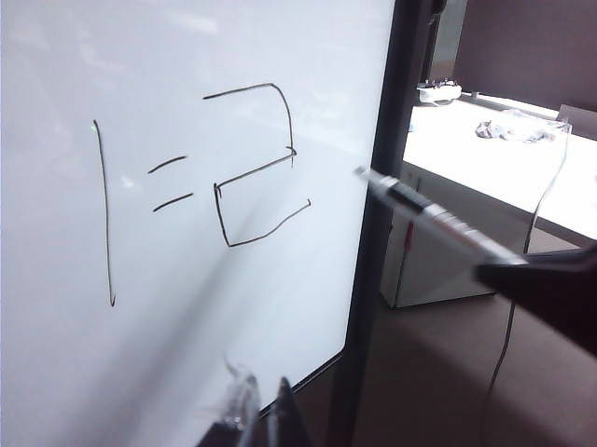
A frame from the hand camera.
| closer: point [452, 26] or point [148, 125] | Point [148, 125] |
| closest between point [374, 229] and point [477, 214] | Point [374, 229] |
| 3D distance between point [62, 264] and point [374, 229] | 0.32 metres |
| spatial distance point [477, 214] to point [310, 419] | 0.84 metres |
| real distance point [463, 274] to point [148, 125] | 1.53 metres |
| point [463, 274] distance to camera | 1.61 metres |
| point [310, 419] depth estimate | 1.26 metres |
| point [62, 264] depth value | 0.26 metres |
